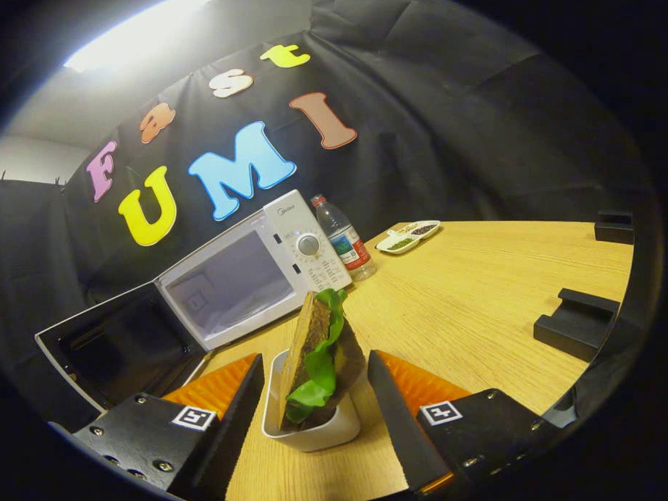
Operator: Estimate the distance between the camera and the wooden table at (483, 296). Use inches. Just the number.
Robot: 8.8
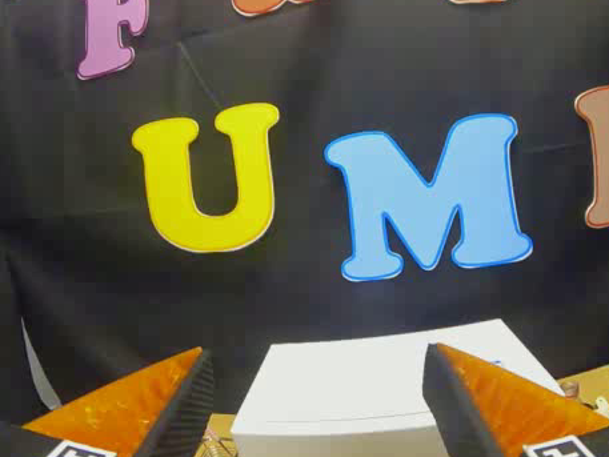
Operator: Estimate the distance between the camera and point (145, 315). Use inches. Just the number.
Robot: 34.2
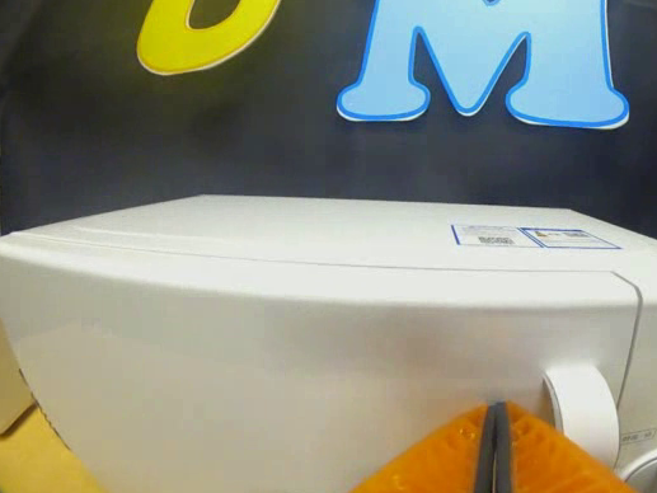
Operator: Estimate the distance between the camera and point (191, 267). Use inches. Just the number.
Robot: 5.8
